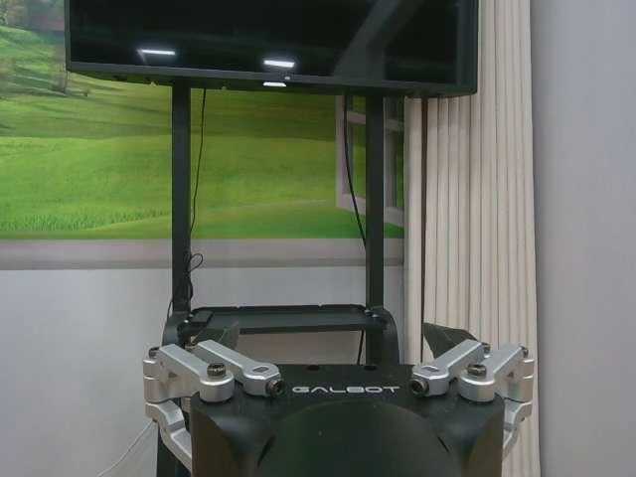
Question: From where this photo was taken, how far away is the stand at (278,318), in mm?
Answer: 955

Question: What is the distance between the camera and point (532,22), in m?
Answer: 1.106

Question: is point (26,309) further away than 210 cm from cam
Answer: No.

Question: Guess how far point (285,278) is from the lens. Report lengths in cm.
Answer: 115.9

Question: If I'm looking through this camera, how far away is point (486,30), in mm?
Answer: 1064

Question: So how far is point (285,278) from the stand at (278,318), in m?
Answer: 0.219

